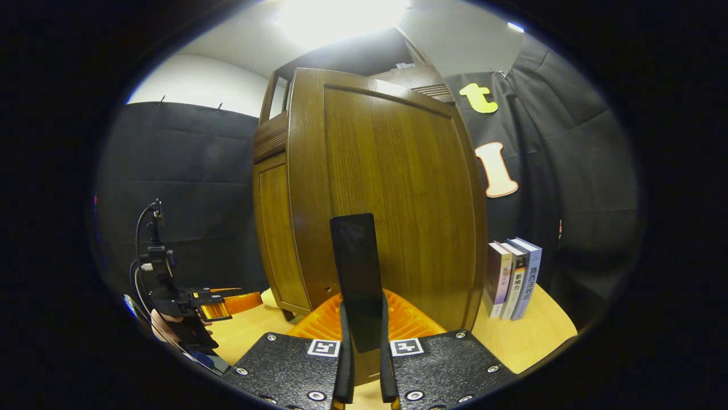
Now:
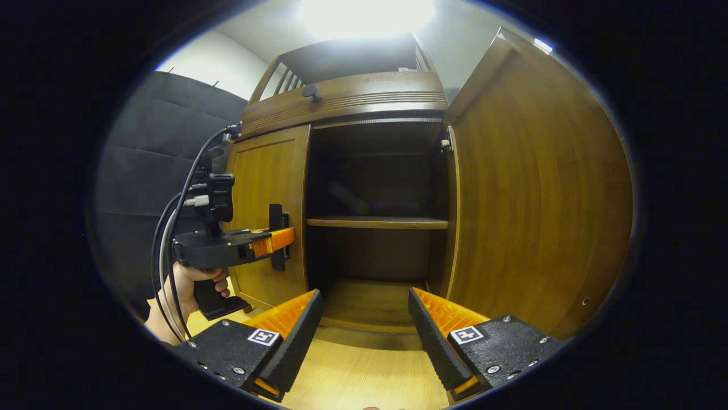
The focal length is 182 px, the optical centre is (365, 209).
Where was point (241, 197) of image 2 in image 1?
[272, 214]
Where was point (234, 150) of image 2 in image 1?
[256, 170]
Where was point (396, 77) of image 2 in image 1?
[395, 75]
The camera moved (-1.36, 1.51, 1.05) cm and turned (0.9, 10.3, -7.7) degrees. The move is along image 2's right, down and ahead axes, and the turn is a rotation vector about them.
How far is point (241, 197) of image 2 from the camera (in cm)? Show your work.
Match in image 1: (272, 214)
Lens distortion: too large to triangulate
Depth ≈ 37.4 cm
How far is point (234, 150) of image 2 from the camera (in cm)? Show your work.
Match in image 1: (256, 170)
Lens distortion: too large to triangulate
Depth ≈ 38.4 cm
